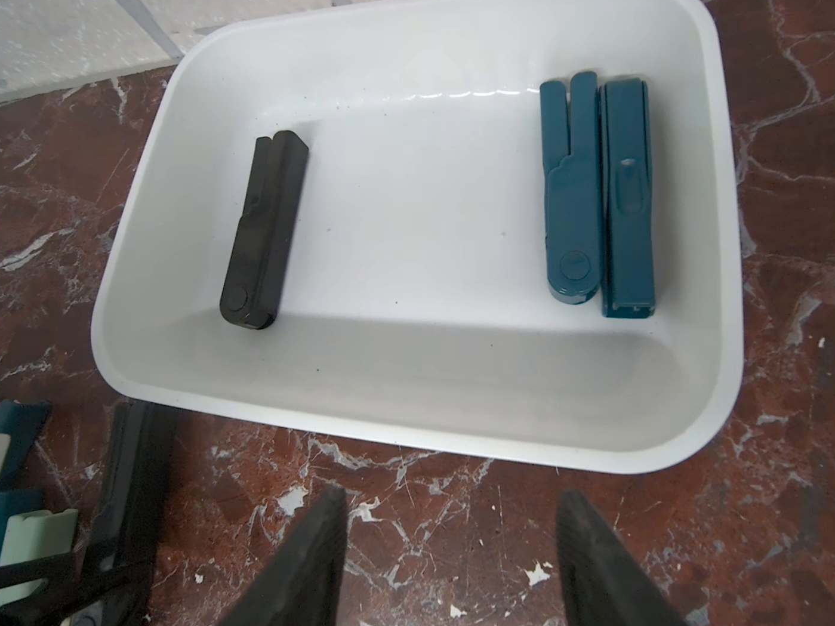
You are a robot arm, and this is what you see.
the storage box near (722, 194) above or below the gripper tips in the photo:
above
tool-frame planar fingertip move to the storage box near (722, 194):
5 in right, 1 in up
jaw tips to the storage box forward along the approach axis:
5 in
